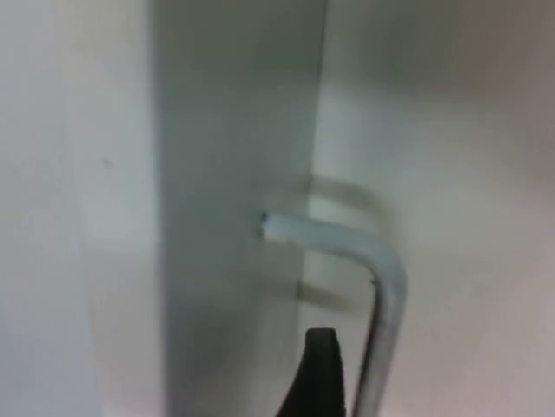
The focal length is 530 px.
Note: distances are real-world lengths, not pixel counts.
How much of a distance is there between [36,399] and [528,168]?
21.8 cm

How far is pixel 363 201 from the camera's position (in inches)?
5.02

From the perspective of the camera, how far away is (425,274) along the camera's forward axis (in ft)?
0.420

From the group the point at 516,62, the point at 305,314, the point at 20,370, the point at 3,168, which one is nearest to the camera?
the point at 516,62

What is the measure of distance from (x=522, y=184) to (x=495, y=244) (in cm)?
1.5

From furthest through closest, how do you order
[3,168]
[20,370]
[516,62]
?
[20,370] → [3,168] → [516,62]

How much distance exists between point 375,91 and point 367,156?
0.015 m

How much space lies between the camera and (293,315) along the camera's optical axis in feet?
0.478

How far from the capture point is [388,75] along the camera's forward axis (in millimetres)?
112

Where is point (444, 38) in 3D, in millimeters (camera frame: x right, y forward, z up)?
(32, 105, 35)

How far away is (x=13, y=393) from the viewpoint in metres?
0.239

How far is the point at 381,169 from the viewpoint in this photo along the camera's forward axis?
0.122m

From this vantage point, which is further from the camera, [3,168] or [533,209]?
[3,168]

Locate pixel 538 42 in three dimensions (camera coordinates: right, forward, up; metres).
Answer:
(0.047, 0.098, 0.032)

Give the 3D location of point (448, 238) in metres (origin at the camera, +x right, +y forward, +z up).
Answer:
(0.038, 0.121, -0.005)

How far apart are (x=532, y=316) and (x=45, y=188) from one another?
0.145 metres

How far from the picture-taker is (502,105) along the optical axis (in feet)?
0.345

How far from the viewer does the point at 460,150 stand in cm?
11.2

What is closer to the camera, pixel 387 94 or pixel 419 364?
pixel 387 94

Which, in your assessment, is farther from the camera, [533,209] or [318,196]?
[318,196]

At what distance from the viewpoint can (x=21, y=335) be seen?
216 mm
